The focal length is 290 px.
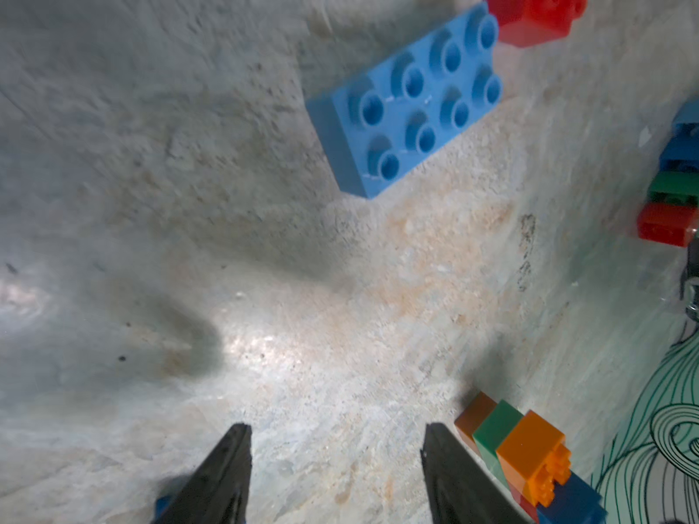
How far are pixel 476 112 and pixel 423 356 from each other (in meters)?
0.121

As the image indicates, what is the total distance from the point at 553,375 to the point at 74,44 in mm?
381

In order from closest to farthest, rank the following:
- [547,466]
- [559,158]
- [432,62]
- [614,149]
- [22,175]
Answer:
[22,175], [432,62], [547,466], [559,158], [614,149]

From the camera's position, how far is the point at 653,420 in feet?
1.966

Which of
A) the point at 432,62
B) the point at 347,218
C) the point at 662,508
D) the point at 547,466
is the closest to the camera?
the point at 432,62

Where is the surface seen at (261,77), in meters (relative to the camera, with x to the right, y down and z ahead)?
(-0.026, -0.051, 0.087)

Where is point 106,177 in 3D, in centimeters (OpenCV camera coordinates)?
(-6.3, -2.1, 7.4)

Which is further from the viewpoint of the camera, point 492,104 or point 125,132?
point 492,104

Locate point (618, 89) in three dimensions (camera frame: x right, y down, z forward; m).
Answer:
(0.168, -0.101, 0.194)

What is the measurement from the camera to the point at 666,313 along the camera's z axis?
46.8 centimetres

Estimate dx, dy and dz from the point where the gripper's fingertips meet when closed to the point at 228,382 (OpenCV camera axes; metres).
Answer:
(-0.043, -0.008, 0.017)

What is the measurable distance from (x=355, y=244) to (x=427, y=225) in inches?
1.57

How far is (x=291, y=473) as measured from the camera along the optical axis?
14.5cm

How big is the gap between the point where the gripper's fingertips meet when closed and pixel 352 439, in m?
0.079

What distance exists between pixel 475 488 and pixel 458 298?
0.116 metres

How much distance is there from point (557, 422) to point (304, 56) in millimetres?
439

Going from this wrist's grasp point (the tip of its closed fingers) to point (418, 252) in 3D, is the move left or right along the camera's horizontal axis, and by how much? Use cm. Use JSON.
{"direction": "right", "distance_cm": 3.7}

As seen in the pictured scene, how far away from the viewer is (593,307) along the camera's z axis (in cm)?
29.3

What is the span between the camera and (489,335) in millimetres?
206

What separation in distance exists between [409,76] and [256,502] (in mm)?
179

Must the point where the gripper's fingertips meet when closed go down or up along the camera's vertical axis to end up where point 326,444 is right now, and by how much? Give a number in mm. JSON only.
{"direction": "down", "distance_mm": 37}

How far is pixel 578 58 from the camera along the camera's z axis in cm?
16.2

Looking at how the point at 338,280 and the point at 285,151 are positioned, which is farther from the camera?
the point at 338,280

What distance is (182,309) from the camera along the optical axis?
0.094 meters

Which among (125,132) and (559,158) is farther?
(559,158)

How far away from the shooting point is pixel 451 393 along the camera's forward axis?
0.203 metres

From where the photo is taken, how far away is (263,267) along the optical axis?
0.104 m
